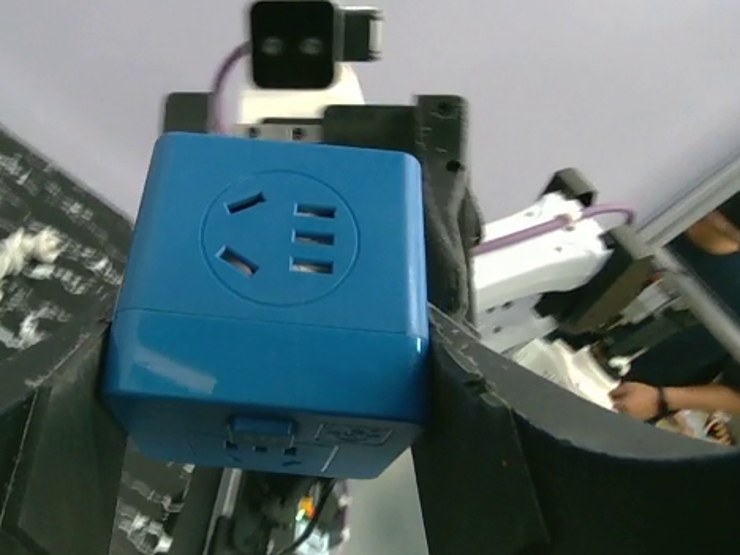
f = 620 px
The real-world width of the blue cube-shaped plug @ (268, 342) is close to 58 millimeters.
